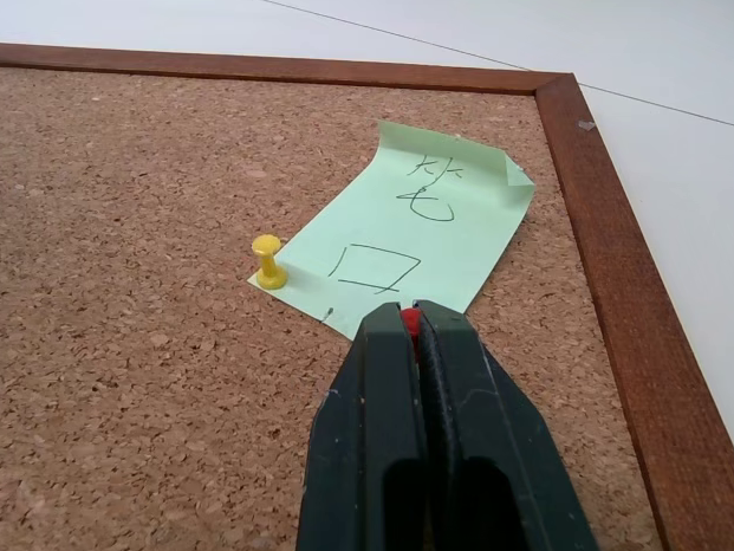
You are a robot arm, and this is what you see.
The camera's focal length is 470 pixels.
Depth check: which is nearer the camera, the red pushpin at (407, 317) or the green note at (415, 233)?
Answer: the red pushpin
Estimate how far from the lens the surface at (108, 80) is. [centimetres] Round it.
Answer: 19 centimetres
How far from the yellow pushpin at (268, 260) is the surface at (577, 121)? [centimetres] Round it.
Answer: 13 centimetres
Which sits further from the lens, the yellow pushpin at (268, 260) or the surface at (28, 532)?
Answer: the yellow pushpin at (268, 260)
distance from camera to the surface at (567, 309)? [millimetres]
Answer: 112 millimetres
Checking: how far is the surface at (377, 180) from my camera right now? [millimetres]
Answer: 144 millimetres
